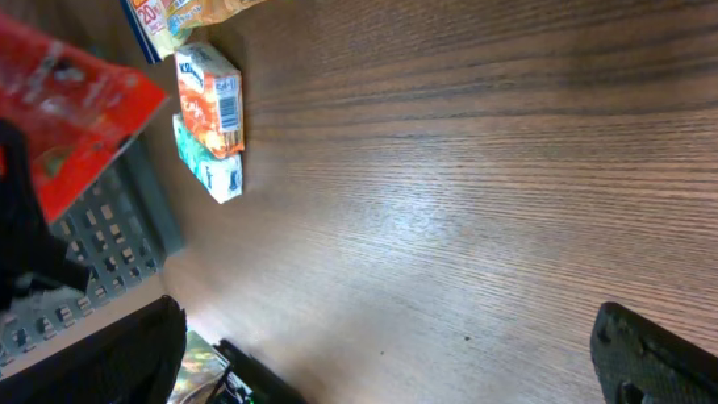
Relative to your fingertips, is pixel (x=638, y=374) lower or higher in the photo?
lower
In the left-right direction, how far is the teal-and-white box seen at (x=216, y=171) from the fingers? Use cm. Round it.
left 14cm
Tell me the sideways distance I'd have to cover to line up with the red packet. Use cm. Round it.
left 20cm
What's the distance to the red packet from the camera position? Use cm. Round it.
about 27cm
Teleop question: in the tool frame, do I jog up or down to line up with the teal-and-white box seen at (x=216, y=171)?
down
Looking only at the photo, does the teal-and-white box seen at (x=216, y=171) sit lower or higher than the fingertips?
higher
